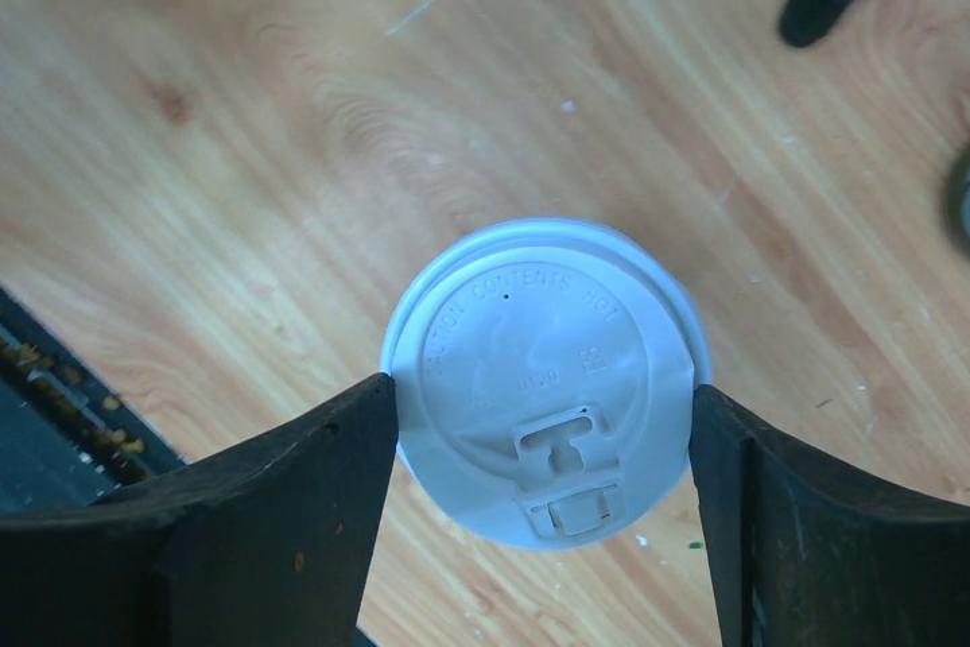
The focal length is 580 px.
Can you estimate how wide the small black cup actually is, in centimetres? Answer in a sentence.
The real-world width of the small black cup is close to 7.9 cm.
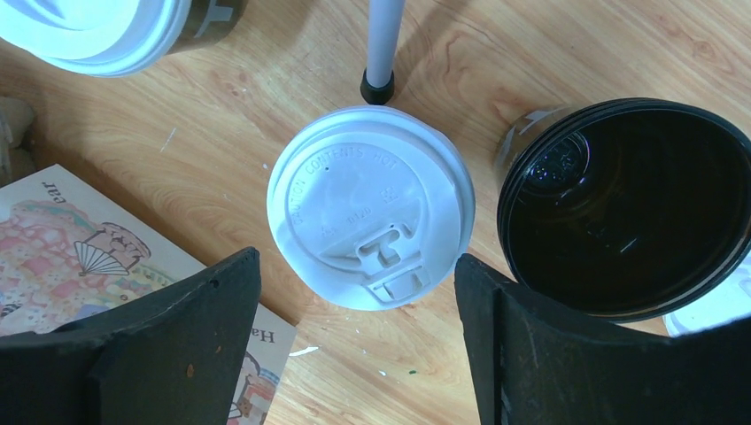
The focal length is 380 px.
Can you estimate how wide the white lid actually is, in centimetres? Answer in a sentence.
The real-world width of the white lid is close to 8.5 cm.
